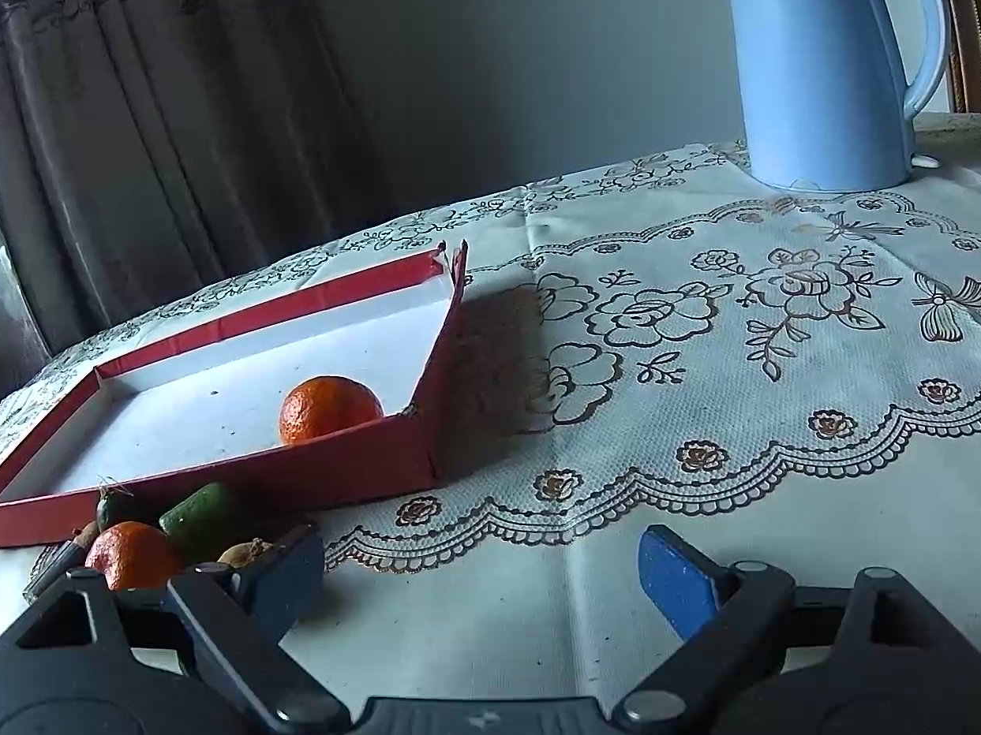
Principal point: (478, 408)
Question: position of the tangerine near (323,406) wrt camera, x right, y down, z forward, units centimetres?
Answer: (-6.0, 0.5, 21.9)

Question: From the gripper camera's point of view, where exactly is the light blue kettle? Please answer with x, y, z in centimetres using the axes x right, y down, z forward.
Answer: (26.2, -21.3, 34.7)

